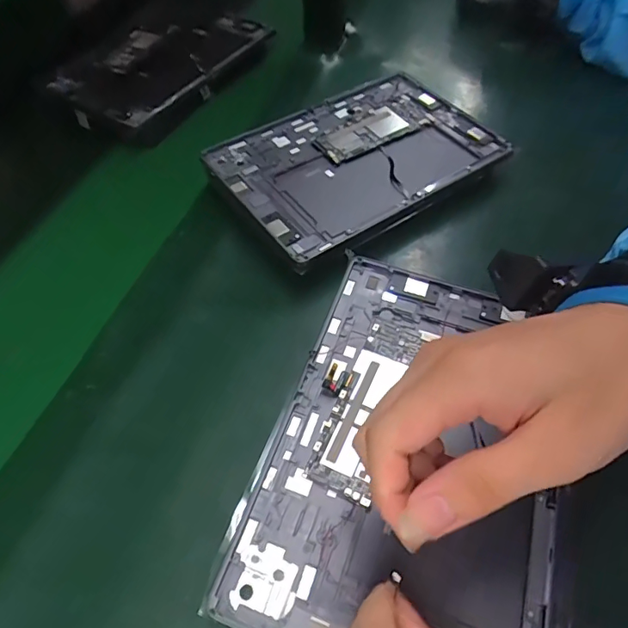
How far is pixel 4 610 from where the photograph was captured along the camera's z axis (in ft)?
0.910

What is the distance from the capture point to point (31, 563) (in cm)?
28.8

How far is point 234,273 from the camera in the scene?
41.5 centimetres

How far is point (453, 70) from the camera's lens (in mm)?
566

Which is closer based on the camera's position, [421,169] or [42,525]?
[42,525]

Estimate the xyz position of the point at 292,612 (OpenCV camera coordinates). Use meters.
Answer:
(-0.011, 0.153, 0.250)

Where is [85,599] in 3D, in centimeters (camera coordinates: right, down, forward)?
(-13.0, 16.2, 27.7)

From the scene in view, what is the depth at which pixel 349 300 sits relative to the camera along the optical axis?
0.364m

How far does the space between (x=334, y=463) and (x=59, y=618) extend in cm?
17.5

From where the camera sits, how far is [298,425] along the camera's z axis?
1.017 feet

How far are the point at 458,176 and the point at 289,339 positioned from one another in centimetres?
20.9

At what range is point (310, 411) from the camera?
1.034ft

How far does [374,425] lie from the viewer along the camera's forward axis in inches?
7.90

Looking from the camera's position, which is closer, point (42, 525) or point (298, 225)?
point (42, 525)

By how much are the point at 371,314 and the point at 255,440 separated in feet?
0.399

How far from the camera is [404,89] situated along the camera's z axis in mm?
482

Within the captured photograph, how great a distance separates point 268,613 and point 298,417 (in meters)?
0.108

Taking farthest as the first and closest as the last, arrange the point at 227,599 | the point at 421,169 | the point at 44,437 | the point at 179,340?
the point at 421,169, the point at 179,340, the point at 44,437, the point at 227,599

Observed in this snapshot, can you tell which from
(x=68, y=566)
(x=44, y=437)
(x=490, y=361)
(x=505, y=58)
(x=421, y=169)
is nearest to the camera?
(x=490, y=361)

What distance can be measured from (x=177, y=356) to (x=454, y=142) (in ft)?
1.014

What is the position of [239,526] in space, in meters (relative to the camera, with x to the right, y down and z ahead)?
(-0.042, 0.119, 0.274)

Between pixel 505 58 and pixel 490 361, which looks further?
pixel 505 58

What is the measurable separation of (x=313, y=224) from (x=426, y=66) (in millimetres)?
307
